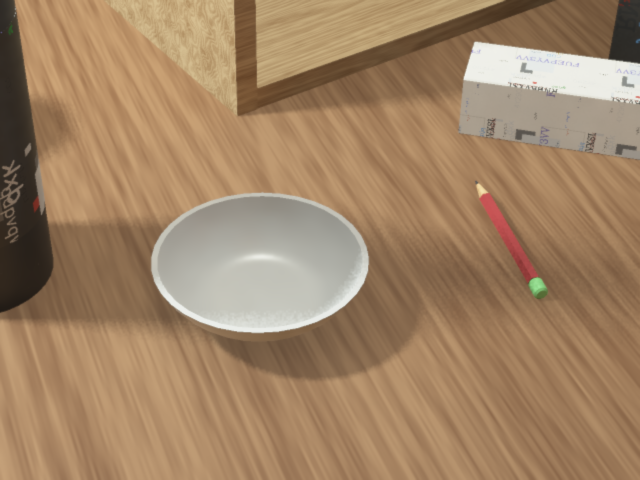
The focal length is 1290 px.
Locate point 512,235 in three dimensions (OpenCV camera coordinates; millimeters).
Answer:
(103, -2, 693)

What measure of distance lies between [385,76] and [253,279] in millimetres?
219

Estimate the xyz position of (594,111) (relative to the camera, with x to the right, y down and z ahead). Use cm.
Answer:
(15.9, -7.4, 74.7)

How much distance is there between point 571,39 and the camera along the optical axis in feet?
2.85

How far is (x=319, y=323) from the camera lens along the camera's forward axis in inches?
24.12

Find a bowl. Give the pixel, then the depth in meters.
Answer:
(259, 265), 0.675 meters

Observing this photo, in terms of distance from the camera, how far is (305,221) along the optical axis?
26.74 inches

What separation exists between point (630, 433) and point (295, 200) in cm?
20.9

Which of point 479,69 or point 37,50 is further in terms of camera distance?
point 37,50

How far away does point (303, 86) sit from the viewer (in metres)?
0.81

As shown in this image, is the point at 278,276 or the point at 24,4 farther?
the point at 24,4

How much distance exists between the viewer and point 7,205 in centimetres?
61.6

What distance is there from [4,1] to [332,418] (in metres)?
0.24

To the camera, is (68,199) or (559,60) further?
(559,60)

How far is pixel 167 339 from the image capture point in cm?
63.6

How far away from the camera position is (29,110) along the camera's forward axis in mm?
615

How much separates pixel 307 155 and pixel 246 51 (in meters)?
0.07

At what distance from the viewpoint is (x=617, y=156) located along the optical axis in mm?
763
